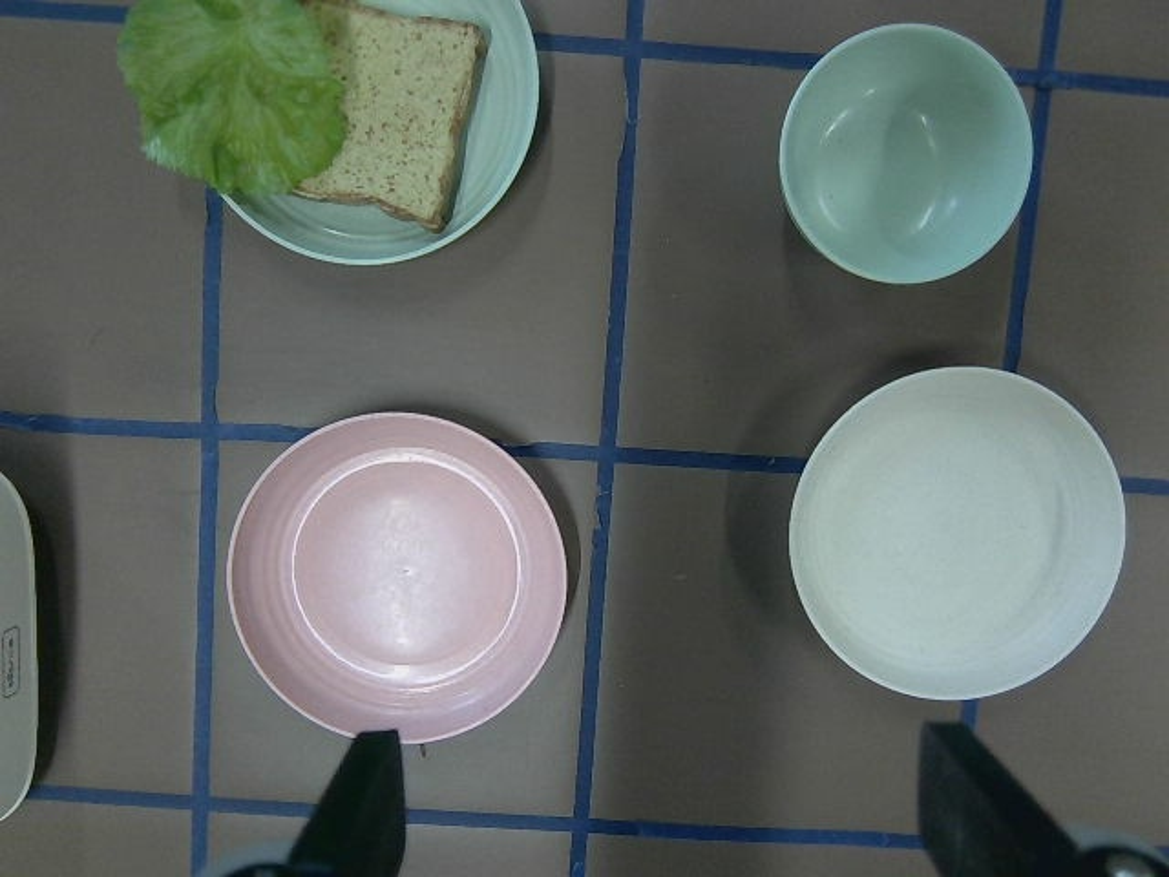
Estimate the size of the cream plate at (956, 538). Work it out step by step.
Real size ≈ 19.9 cm
Opposite edges: (789, 533), (1124, 533)
Size in pixels = 1124 - 789 = 335 px
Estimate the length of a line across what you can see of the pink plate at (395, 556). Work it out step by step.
Real size ≈ 20.4 cm
Opposite edges: (227, 577), (565, 577)
Size in pixels = 565 - 227 = 338 px
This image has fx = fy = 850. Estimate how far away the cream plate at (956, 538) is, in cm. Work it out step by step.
Depth = focal length × real size / size in pixels = 850 × 19.9 / 335 = 50.5 cm
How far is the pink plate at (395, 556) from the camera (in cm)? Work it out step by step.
Depth = focal length × real size / size in pixels = 850 × 20.4 / 338 = 51.3 cm
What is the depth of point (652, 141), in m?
0.504
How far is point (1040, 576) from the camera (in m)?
0.523
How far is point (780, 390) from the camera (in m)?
0.519
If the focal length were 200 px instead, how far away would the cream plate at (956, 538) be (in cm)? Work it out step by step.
Depth = focal length × real size / size in pixels = 200 × 19.9 / 335 = 11.9 cm
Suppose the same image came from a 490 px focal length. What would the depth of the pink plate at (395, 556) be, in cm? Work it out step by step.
Depth = focal length × real size / size in pixels = 490 × 20.4 / 338 = 29.6 cm
